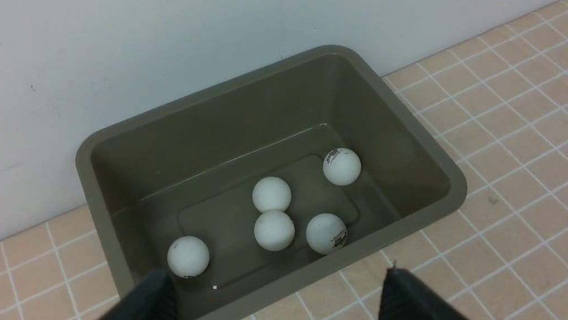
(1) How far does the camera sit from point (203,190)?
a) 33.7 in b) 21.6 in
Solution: b
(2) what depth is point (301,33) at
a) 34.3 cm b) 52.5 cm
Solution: b
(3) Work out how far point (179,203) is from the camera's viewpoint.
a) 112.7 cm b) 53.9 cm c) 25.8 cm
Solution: b
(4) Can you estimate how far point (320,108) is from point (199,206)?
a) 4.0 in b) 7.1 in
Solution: b
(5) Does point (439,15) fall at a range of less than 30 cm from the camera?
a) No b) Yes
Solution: a
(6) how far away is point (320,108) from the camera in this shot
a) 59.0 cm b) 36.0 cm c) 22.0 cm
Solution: a
